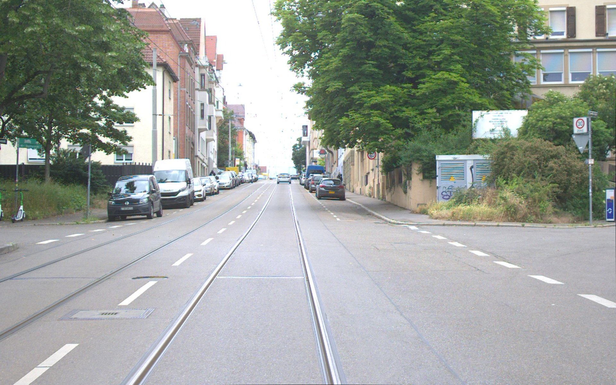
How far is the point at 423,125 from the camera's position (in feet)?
174

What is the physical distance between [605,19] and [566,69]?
6.12 m

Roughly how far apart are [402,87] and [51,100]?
1627cm

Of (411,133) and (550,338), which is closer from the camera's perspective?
(550,338)

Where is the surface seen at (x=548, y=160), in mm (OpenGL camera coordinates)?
(9612, 1101, -43516)

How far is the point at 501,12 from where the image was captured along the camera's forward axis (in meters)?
51.4

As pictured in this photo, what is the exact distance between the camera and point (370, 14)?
5041 cm

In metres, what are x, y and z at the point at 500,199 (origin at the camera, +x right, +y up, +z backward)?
(7.46, -0.41, -42.29)

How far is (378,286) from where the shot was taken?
52.3 ft

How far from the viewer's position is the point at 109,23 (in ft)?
123

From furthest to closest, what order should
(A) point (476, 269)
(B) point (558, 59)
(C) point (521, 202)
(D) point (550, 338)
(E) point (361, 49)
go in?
1. (B) point (558, 59)
2. (E) point (361, 49)
3. (C) point (521, 202)
4. (A) point (476, 269)
5. (D) point (550, 338)

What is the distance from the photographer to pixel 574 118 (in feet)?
153

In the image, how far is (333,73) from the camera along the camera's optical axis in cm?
5354

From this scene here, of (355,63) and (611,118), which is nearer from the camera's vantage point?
(611,118)

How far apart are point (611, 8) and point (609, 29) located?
1244 mm

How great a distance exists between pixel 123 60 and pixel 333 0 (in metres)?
15.7

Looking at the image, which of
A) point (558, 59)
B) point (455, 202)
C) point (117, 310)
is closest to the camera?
point (117, 310)

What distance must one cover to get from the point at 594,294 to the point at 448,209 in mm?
27127

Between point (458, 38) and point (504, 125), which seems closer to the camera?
point (504, 125)

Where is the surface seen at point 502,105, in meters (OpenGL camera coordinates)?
(9.52, 4.02, -53.27)

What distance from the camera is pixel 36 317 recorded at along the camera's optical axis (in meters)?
12.1

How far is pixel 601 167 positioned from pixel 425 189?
391 inches

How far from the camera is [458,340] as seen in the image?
1076cm
